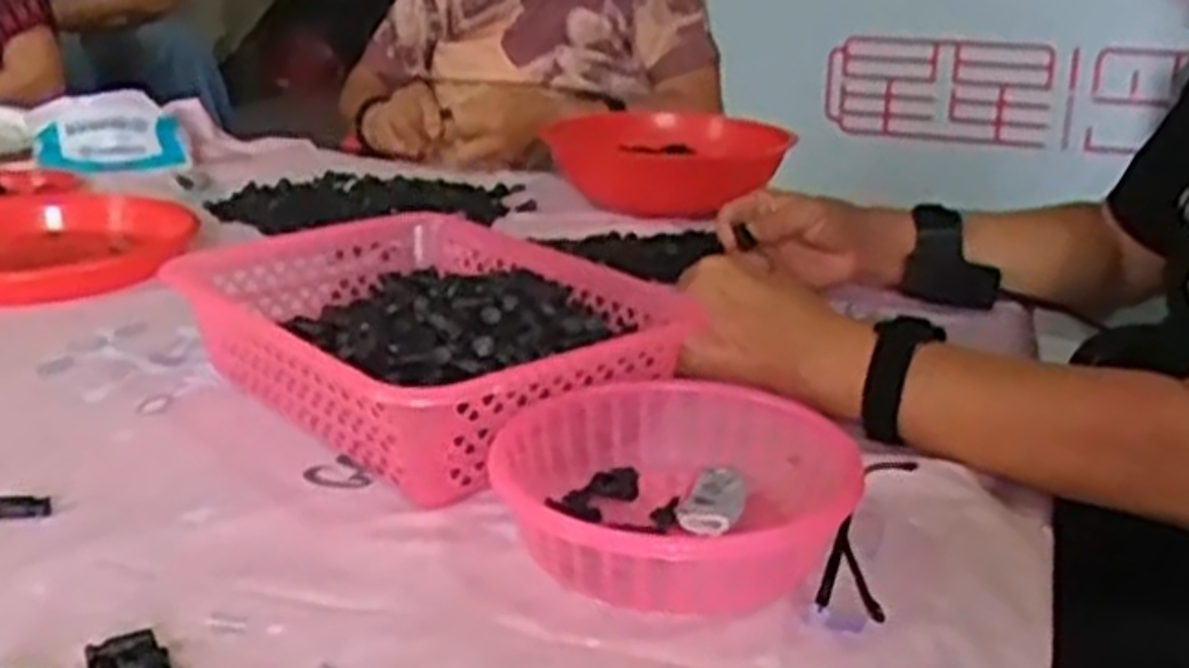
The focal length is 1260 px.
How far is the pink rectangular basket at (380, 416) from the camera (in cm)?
76.6
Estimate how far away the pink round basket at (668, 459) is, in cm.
61.0
